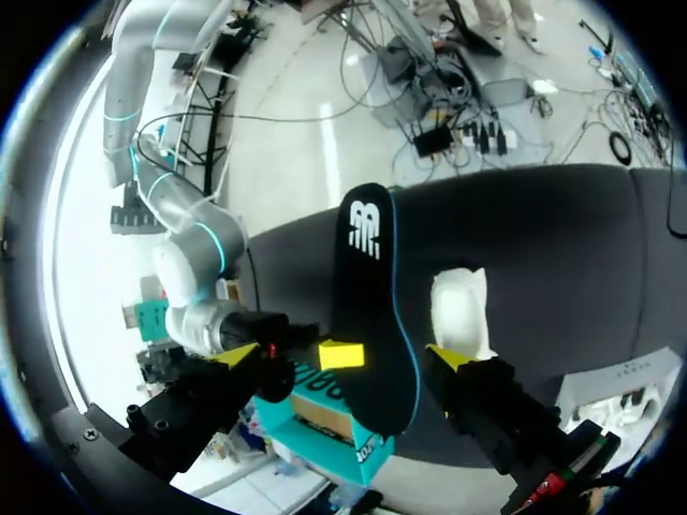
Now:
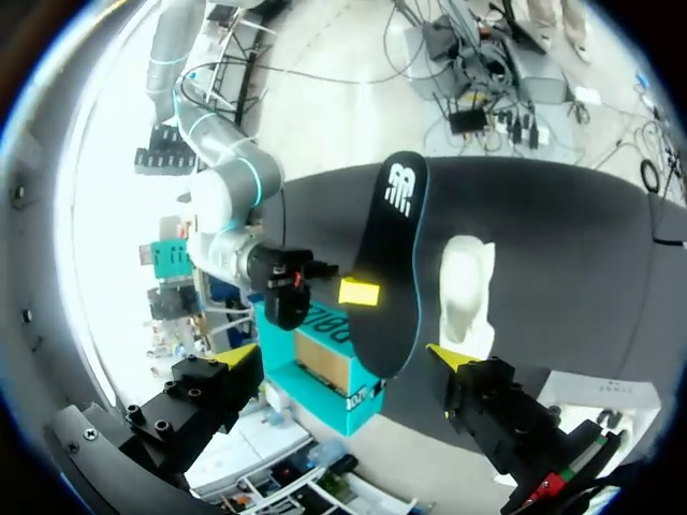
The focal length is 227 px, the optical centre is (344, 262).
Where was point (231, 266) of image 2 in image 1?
[204, 342]
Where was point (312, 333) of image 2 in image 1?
[306, 392]
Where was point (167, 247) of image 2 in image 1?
[151, 308]
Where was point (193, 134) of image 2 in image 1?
[152, 198]
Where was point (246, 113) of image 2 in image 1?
[215, 163]
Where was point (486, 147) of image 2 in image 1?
[455, 164]
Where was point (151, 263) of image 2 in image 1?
[137, 326]
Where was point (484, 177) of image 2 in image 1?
[461, 200]
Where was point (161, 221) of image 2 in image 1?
[141, 282]
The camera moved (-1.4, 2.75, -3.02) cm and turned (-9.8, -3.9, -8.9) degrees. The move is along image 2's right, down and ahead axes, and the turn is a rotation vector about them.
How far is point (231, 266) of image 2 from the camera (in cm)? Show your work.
In image 1: (204, 342)
Lens distortion: too large to triangulate
Depth ~ 30.6 cm
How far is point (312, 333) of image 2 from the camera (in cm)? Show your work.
In image 1: (306, 392)
Lens distortion: too large to triangulate
Depth ~ 51.0 cm
